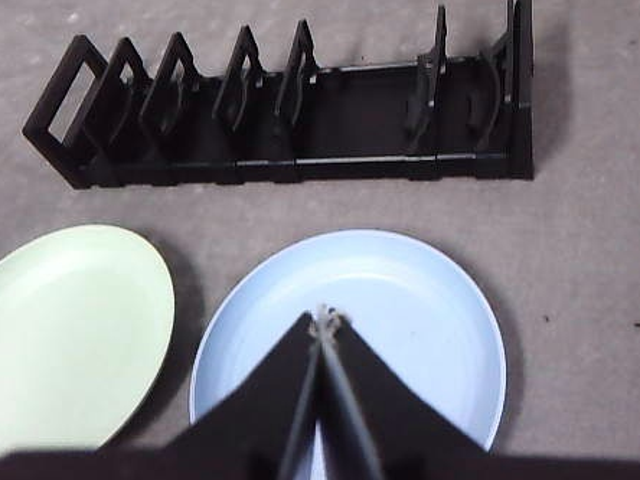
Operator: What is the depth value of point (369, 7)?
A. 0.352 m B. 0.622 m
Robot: B.
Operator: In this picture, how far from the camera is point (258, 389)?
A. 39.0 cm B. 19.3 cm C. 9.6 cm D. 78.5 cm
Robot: C.
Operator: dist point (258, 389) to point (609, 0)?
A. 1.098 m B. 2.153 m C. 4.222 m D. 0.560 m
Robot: D.
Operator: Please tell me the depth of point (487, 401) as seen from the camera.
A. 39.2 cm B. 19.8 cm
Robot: A.
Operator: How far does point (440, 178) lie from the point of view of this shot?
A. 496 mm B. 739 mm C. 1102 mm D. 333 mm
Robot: A.
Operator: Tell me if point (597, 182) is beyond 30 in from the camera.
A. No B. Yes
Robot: A.
